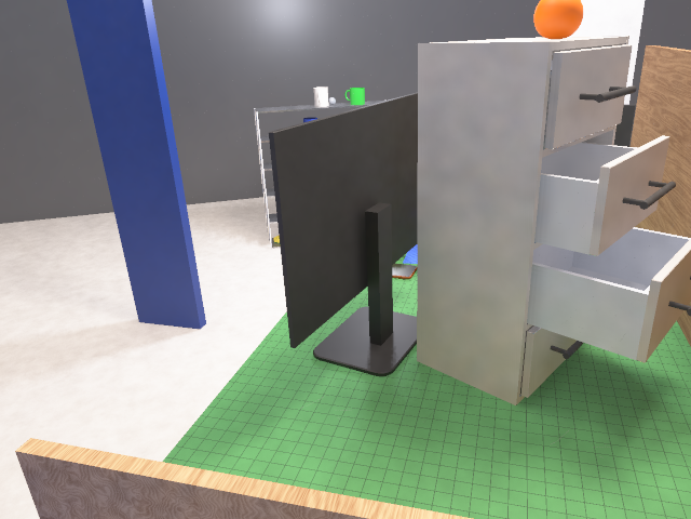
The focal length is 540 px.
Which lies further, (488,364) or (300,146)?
(488,364)

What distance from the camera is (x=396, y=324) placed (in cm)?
111.2

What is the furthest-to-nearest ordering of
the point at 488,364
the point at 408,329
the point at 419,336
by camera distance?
the point at 408,329, the point at 419,336, the point at 488,364

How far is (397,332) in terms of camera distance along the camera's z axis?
1084mm

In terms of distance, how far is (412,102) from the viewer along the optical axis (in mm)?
1058

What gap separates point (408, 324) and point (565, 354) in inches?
13.26

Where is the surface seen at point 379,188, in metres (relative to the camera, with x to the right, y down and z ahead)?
(0.063, -0.130, 0.989)

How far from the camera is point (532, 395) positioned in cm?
89.1

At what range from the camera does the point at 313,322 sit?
0.86 meters

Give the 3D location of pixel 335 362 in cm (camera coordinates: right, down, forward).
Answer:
(-1.9, 19.2, 100.4)

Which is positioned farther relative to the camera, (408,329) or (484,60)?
(408,329)

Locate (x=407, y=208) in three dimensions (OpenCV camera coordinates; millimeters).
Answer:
(130, -107, 1117)

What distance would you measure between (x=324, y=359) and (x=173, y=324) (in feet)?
5.32

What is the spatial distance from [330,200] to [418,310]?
266mm

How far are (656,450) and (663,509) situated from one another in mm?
113

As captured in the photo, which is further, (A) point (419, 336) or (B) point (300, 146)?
(A) point (419, 336)

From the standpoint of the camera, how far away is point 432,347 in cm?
96.4

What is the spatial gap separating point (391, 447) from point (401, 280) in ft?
1.91

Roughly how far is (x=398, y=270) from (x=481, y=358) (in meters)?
0.50

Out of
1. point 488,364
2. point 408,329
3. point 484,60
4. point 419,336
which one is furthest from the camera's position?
point 408,329

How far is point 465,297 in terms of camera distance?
2.867ft

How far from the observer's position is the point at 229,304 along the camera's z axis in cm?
264.0

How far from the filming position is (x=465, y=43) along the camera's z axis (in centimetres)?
73.6
